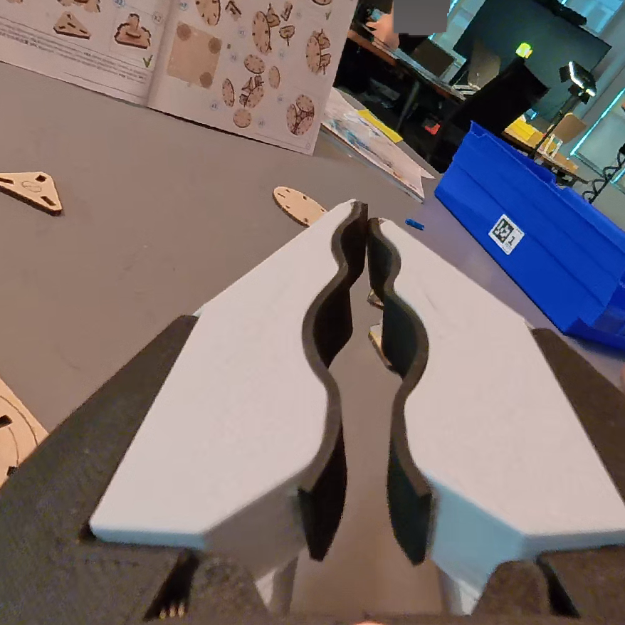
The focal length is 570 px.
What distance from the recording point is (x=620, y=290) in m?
0.690

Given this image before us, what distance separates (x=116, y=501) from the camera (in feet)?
0.239

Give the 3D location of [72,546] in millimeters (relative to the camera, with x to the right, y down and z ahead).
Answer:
(-25, 25, 69)

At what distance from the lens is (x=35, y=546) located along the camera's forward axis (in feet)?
0.226

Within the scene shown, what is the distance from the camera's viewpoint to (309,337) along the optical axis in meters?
0.094

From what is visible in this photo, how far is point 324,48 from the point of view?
1.654ft

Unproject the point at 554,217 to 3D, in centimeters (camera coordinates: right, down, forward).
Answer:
(25.9, -10.2, 57.0)

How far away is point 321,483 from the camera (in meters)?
0.075

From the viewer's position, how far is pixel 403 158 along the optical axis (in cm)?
77.1

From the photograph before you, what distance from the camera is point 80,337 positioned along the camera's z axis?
215 millimetres

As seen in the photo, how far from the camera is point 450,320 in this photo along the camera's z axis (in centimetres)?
9.5
